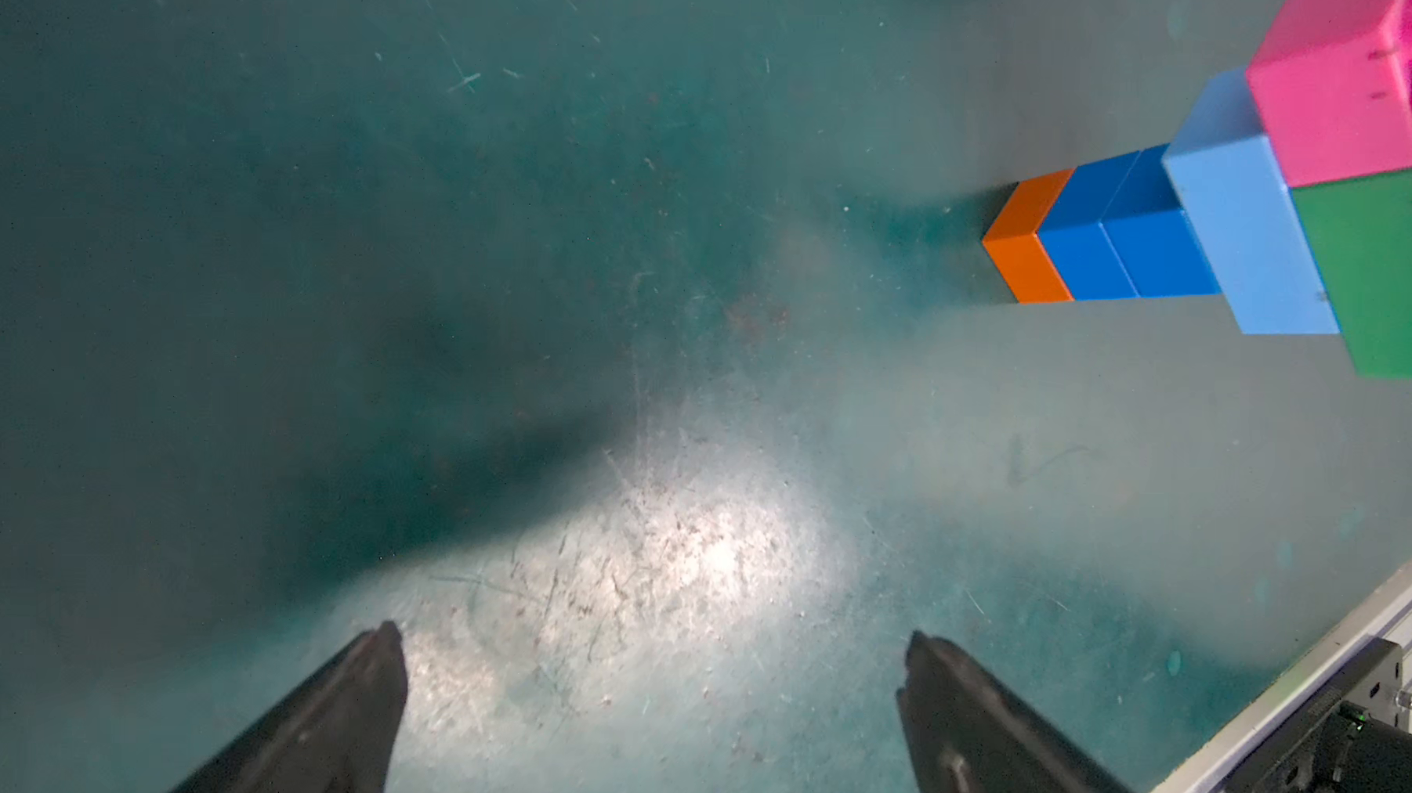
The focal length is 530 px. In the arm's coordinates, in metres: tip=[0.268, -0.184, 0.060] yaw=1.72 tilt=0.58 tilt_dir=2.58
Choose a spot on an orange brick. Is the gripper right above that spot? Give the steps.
Orange brick: pixel (1015, 246)
Where the gripper would land: (585, 569)
Offset right in the picture ~ 0.149 m
Offset up in the picture ~ 0.087 m
Picture right, in the arm's axes = (cos(yaw), sin(yaw)) = (cos(1.72), sin(1.72)) = (-0.149, 0.989)
Picture up, in the arm's axes = (-sin(yaw), cos(yaw)) = (-0.989, -0.149)
Move = offset right * picture right + offset up * picture up = 0.149 * (-0.149, 0.989) + 0.087 * (-0.989, -0.149) = (-0.108, 0.134) m
Target = tip + move = (0.268, -0.184) + (-0.108, 0.134) = (0.160, -0.050) m
Distance to move = sqrt((-0.108)**2 + 0.134**2) = 0.172 m
Lined up (within 0.02 m)? 0.172 >= 0.02, so no
